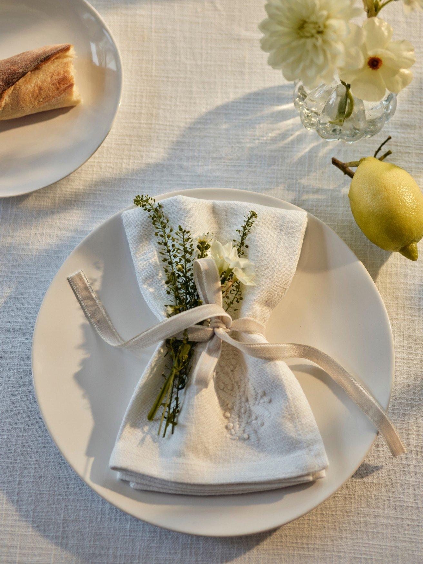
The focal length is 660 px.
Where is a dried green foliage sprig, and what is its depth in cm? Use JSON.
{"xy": [184, 297], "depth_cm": 49.5}
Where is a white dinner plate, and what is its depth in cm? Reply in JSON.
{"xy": [114, 374], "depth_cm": 50.4}
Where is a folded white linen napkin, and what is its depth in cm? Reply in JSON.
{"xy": [240, 370], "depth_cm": 49.8}
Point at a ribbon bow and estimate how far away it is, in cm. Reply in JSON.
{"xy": [220, 334], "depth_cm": 48.2}
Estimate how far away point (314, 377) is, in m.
0.501
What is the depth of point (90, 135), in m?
0.555
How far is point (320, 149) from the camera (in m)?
0.572
